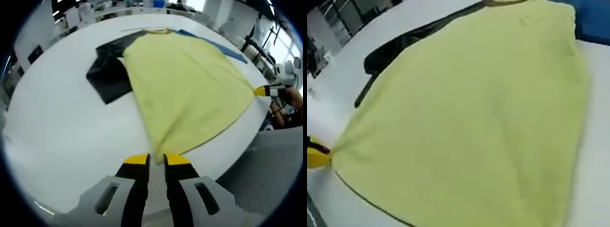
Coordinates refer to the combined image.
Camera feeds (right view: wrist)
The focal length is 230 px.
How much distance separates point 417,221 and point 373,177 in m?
0.09

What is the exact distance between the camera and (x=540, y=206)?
0.12 m

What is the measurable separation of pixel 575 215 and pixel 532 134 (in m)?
0.07

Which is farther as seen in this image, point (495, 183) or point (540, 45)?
point (540, 45)

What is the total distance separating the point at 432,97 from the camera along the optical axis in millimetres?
264

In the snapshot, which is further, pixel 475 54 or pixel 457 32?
pixel 457 32

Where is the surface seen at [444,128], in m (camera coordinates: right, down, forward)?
(-0.013, 0.013, 0.216)

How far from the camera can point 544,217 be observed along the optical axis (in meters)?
0.11

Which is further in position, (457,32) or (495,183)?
(457,32)

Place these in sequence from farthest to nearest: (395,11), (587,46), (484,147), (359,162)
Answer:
1. (395,11)
2. (359,162)
3. (587,46)
4. (484,147)

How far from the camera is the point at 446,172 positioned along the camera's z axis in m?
0.18

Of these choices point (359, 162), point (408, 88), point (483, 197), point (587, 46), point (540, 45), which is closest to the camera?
point (483, 197)

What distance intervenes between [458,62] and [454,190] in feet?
0.58

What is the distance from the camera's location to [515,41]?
26.2cm

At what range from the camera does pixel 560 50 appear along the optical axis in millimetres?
204

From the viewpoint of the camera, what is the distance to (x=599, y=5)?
0.818 ft

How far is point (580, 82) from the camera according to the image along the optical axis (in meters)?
0.17

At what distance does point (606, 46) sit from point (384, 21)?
1.19 metres

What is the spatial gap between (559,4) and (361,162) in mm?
337

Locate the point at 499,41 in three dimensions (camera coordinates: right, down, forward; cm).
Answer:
(4.8, -9.4, 28.0)

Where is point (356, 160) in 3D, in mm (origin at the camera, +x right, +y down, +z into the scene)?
(-138, 54, 272)

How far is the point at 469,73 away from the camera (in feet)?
0.85

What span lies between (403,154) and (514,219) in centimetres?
13.7
